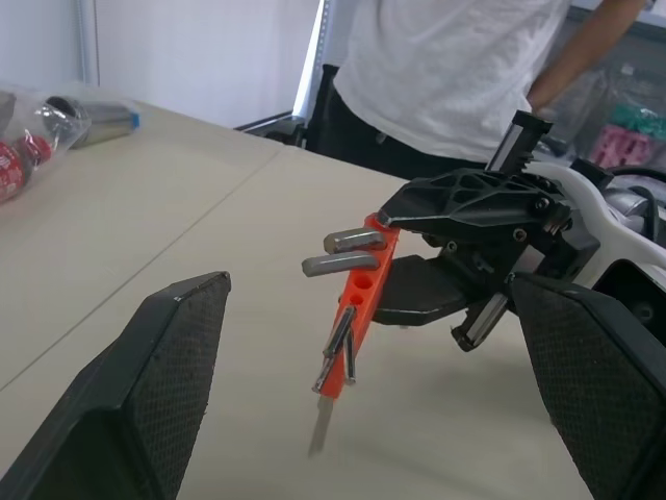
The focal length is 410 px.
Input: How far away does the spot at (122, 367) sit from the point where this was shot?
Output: The camera is 0.061 m from the spot at (122, 367).
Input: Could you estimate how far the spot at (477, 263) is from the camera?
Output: About 0.174 m.
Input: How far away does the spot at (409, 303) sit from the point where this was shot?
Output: Depth: 0.165 m.
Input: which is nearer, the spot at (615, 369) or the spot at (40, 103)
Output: The spot at (615, 369) is nearer.
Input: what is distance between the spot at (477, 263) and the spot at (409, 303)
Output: I'd say 0.036 m.
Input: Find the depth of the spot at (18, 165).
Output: About 0.381 m.
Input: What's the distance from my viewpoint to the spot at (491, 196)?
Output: About 0.148 m.
